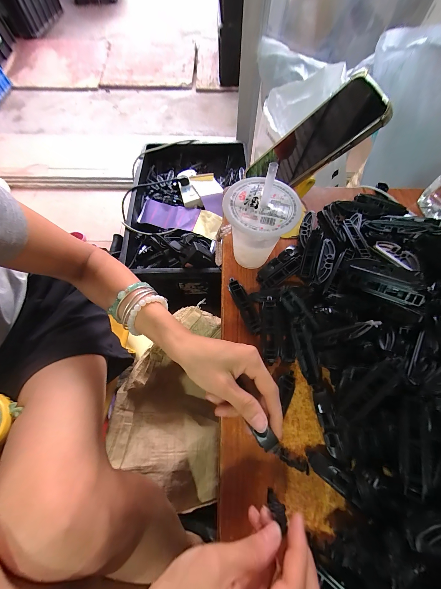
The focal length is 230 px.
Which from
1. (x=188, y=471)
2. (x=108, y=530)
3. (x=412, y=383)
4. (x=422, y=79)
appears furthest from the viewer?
(x=422, y=79)

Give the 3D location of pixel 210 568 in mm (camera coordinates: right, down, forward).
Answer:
(-7, 188, 158)

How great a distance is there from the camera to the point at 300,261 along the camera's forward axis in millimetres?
328

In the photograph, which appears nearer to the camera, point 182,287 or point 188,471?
point 188,471

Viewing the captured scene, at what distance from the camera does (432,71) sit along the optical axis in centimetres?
56.0

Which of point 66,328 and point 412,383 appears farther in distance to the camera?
point 66,328

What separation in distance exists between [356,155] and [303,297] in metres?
1.151

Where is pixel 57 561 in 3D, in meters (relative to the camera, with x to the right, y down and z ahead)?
(-0.133, 0.217, 0.188)

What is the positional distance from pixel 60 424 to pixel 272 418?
0.717ft

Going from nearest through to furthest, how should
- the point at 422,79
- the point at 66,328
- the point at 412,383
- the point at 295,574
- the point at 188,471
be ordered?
the point at 295,574 < the point at 412,383 < the point at 66,328 < the point at 188,471 < the point at 422,79

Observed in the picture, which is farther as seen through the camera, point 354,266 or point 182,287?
point 182,287

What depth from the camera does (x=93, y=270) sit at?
0.295 m

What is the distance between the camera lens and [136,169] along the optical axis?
35.28 inches

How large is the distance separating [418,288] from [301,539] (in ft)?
0.847

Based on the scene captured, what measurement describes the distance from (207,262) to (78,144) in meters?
1.582

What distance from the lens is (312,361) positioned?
269mm

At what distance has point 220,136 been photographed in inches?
57.88

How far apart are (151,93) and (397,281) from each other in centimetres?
212.0

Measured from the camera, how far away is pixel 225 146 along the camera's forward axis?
898 mm

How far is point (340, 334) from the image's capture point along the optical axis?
0.868 ft

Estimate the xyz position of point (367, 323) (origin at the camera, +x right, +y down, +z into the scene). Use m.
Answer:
(0.160, 0.031, 0.250)

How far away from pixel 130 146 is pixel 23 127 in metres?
0.736

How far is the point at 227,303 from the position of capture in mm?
318
